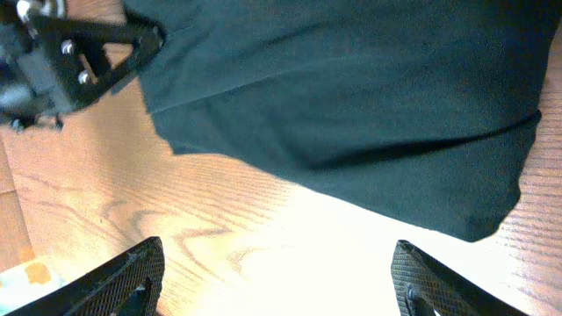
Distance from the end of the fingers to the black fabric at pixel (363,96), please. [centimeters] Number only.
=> 11.8
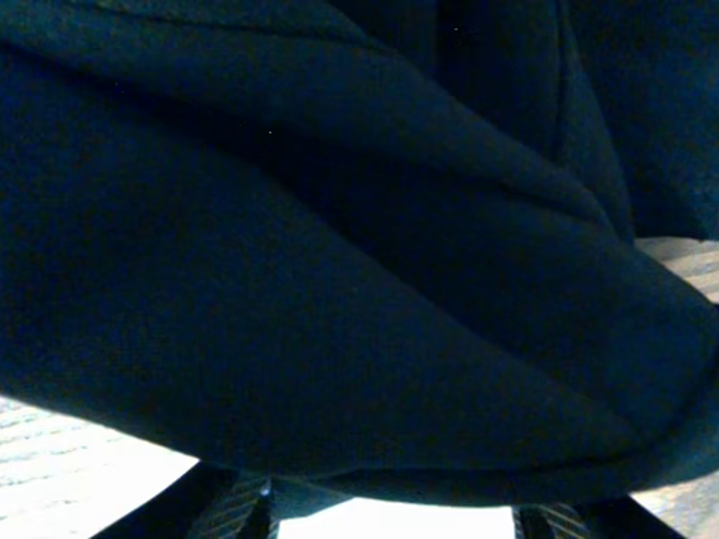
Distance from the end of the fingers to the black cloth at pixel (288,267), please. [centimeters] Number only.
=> 4.7
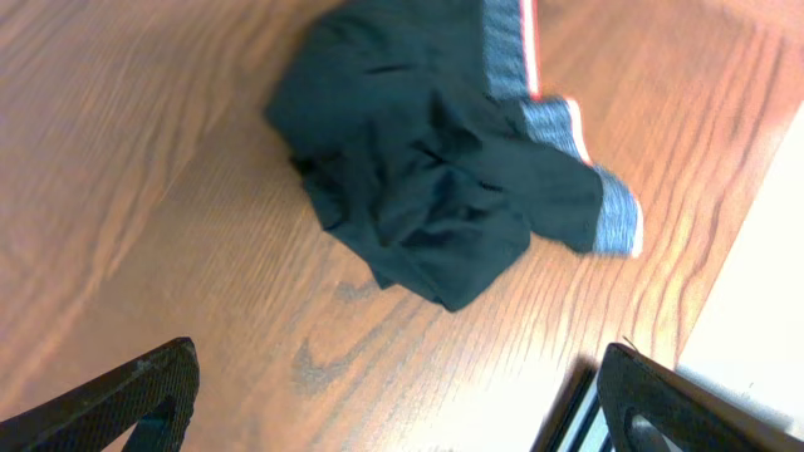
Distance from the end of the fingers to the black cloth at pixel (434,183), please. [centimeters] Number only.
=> 23.4
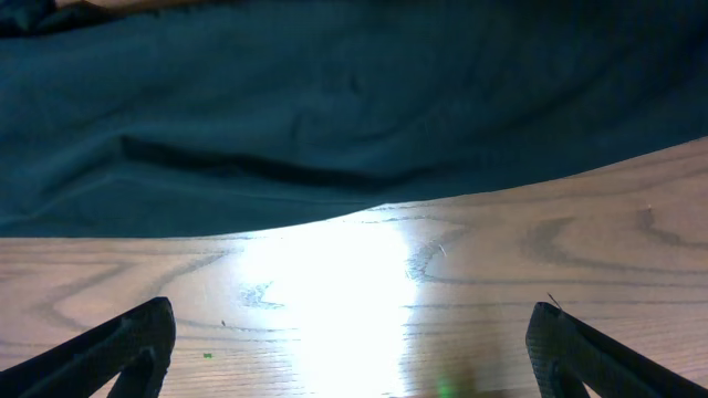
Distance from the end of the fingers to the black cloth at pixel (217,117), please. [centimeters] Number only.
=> 20.6
